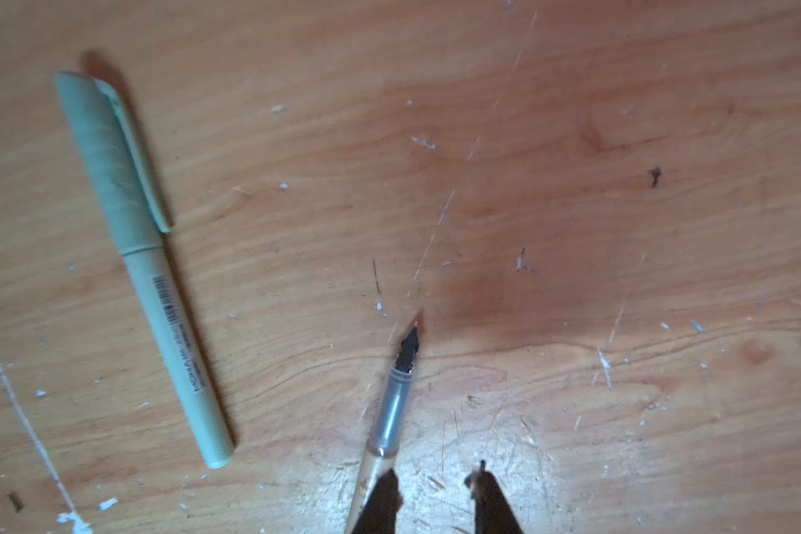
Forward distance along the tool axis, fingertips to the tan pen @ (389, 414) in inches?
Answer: 1.3 inches
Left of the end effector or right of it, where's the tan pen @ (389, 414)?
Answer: left
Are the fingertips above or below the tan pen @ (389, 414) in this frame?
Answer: below
